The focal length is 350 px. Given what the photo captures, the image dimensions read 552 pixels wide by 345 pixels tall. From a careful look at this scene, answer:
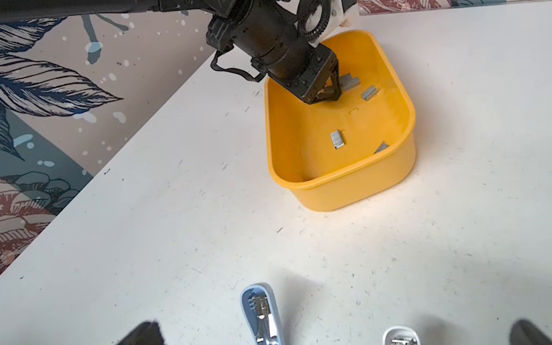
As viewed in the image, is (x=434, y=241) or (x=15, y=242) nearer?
(x=434, y=241)

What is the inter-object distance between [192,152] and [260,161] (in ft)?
0.48

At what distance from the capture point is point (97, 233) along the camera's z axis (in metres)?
0.57

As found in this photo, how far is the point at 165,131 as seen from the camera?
679mm

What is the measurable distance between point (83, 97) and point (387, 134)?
0.59 m

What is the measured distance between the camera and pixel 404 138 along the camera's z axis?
31.4cm

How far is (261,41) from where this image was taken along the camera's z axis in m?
0.36

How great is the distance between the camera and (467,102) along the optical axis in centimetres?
38.4

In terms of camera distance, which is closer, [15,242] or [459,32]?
[459,32]

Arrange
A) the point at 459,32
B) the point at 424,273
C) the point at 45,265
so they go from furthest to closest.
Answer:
1. the point at 45,265
2. the point at 459,32
3. the point at 424,273

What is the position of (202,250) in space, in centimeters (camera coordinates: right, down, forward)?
(-8.2, 8.4, 44.9)

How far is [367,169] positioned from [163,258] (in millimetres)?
283

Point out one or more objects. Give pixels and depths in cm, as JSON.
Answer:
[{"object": "bin", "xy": [345, 187], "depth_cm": 34.8}]

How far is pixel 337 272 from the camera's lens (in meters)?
0.34

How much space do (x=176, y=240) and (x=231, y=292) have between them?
0.12 meters

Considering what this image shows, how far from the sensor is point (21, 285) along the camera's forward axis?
583 mm

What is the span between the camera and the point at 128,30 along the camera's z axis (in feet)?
2.47

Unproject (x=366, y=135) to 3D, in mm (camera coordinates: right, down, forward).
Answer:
(115, -43, 426)
